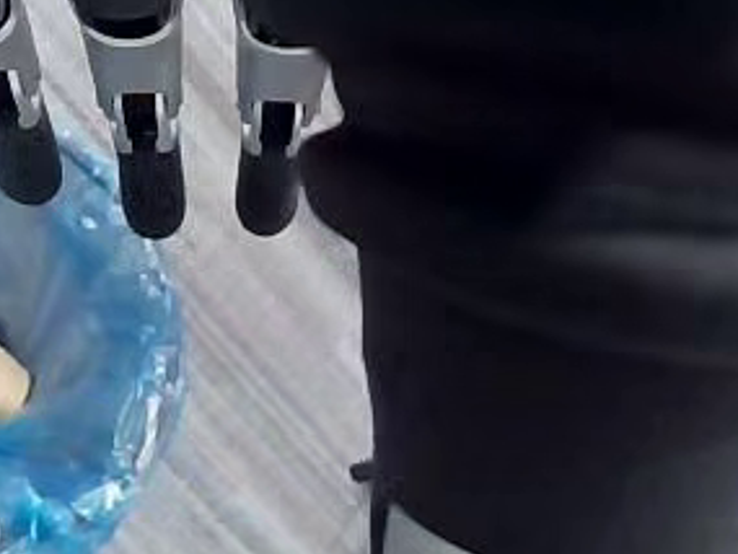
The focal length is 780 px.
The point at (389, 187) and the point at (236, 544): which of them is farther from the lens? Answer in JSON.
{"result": "point at (236, 544)"}
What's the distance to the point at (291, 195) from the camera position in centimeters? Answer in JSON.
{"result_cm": 17.9}
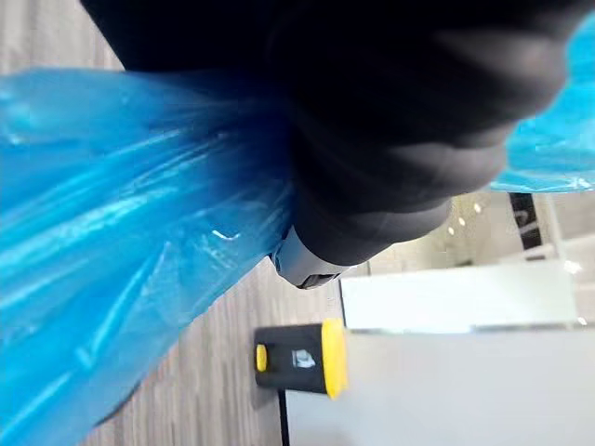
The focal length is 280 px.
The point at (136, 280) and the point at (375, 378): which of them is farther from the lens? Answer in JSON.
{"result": "point at (375, 378)"}
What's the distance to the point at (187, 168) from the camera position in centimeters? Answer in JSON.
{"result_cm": 9.1}
